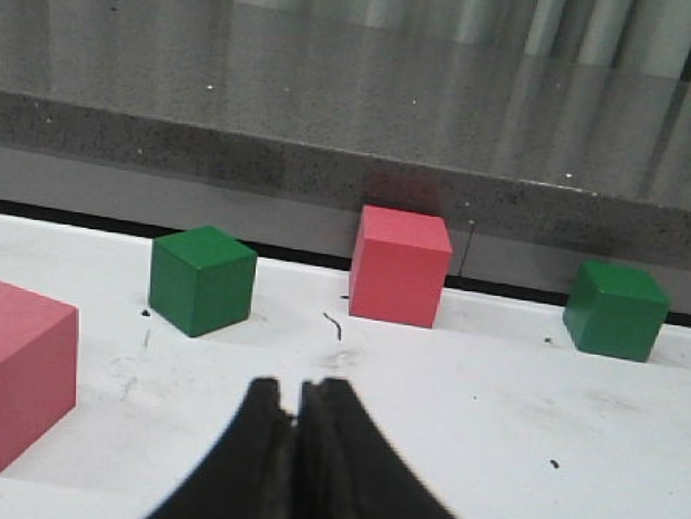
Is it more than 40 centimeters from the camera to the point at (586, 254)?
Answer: yes
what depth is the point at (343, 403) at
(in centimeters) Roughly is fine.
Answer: 11 centimeters
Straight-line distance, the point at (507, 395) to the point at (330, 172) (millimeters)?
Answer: 203 millimeters
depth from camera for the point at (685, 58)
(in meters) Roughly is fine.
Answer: 1.16 meters
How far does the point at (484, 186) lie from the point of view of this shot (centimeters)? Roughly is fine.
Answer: 56 centimeters
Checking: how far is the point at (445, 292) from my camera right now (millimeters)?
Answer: 587 millimeters
